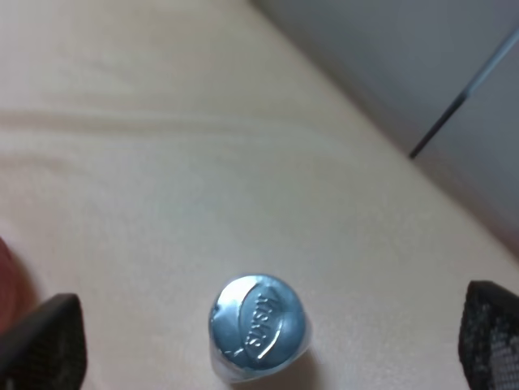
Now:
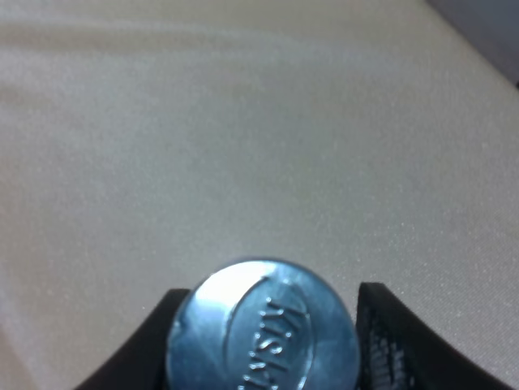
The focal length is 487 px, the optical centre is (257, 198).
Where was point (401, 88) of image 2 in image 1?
[332, 156]
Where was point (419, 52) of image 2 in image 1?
[345, 129]
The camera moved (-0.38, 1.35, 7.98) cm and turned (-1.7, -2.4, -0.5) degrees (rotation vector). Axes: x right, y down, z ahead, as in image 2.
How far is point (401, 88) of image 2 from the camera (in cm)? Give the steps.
Same point in image 1: (332, 156)
Lens distortion: small
Corrected for the turn = (332, 156) rotated by (1.7, 2.4, 0.5) degrees = (354, 142)
Parallax in y = 142 - 88 = 54 px
Pixels from centre = 142 - 198 = -56 px
Depth = (focal length · move down - pixels from centre · move ahead) / parallax = (487 · 1.35 - (-56) · 7.98) / 54 = (657.45 - (-446.88)) / 54 = 1104.33 / 54 = 20.5 cm
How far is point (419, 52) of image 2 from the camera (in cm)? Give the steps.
Same point in image 1: (345, 129)
Lens distortion: small
Corrected for the turn = (345, 129) rotated by (1.7, 2.4, 0.5) degrees = (367, 114)
Parallax in y = 114 - 52 = 62 px
Pixels from centre = 114 - 198 = -84 px
Depth = (focal length · move down - pixels from centre · move ahead) / parallax = (487 · 1.35 - (-84) · 7.98) / 62 = (657.45 - (-670.32)) / 62 = 1327.77 / 62 = 21.4 cm
